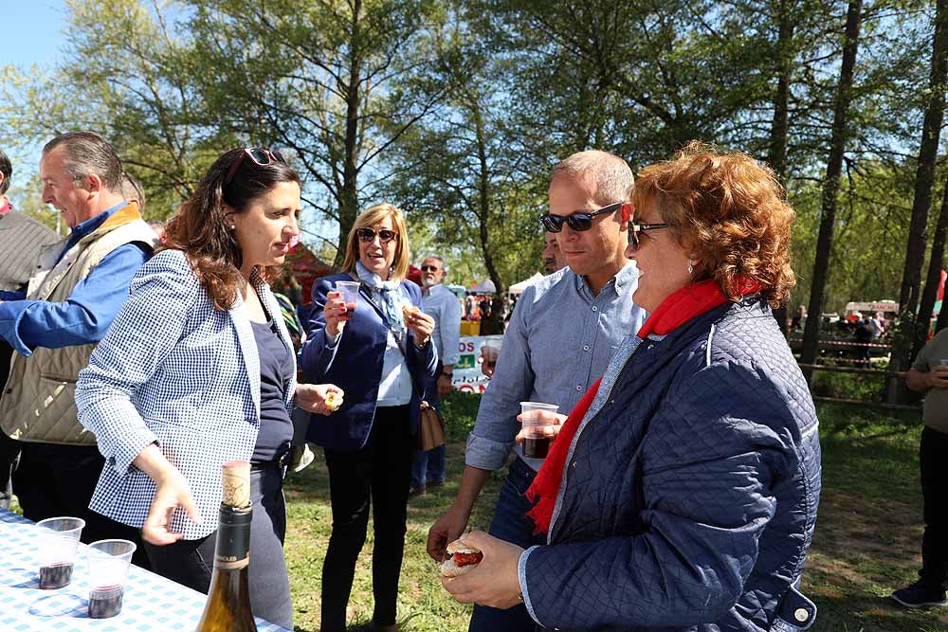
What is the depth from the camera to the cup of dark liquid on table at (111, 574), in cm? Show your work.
Opposite edges: (110, 539), (110, 618)
True span across the line of sight ≈ 17.8 cm
Span in the image = 618 - 539 = 79 px
Focal length ≈ 660 px
Depth = focal length · true span / span in the image = 660 · 17.8 / 79 = 148.7 cm
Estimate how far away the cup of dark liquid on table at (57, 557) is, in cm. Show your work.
Opposite edges: (58, 517), (61, 588)
True span across the line of sight ≈ 17.2 cm
Span in the image = √((61 - 58)² + (588 - 517)²) = 71 px
Depth = focal length · true span / span in the image = 660 · 17.2 / 71 = 159.9 cm
